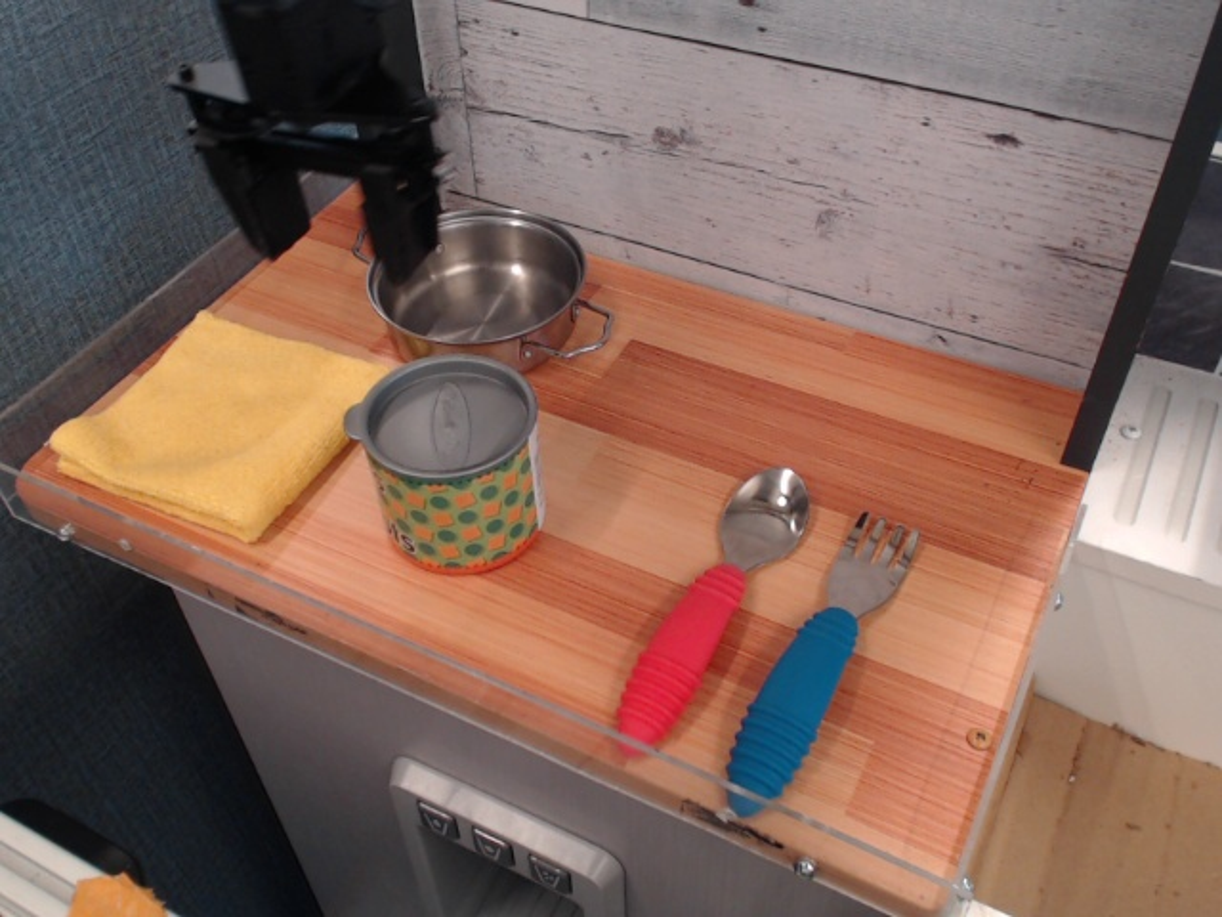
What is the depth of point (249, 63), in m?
0.37
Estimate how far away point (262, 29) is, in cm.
35.7
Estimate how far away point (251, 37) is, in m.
0.36
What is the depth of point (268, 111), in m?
0.38
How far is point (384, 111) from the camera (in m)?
0.37
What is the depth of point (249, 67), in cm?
37.0
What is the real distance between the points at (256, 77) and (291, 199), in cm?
6.9
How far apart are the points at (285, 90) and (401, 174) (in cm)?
4.4
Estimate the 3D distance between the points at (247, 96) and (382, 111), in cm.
4.7
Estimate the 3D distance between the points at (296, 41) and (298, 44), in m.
0.001
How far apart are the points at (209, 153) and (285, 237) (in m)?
0.05
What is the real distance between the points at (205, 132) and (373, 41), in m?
0.07
